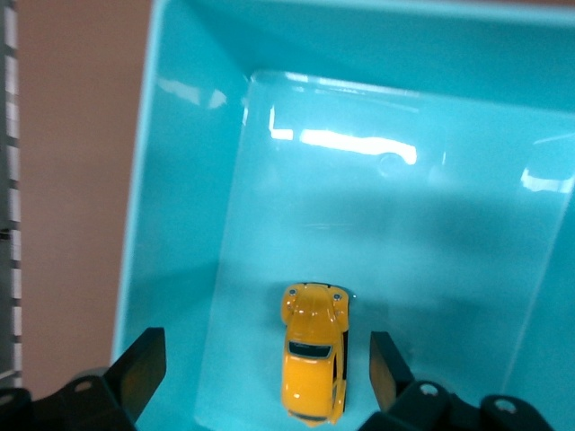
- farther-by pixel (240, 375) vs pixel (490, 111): 71 millimeters
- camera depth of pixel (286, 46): 200 millimeters
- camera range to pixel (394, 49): 178 millimeters
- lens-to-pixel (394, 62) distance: 193 millimeters
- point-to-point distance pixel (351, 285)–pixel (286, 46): 171 millimeters
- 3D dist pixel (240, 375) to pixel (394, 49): 268 millimeters
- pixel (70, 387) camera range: 104 millimeters
